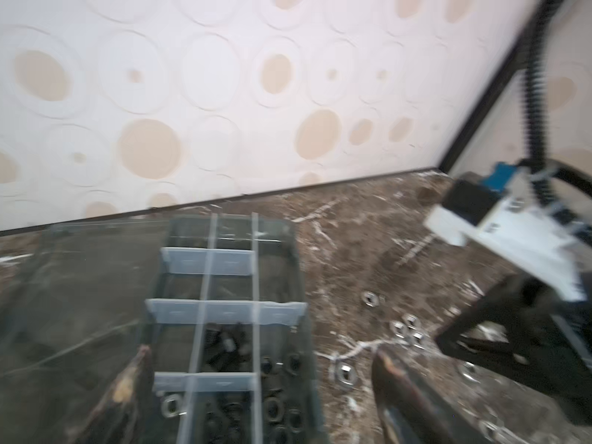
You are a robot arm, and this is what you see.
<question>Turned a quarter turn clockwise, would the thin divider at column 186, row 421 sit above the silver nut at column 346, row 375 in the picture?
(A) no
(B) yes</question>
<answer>B</answer>
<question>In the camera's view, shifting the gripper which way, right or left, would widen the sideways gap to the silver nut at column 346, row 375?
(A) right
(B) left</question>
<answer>B</answer>
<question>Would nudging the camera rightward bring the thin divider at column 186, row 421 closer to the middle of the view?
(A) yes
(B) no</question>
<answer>B</answer>
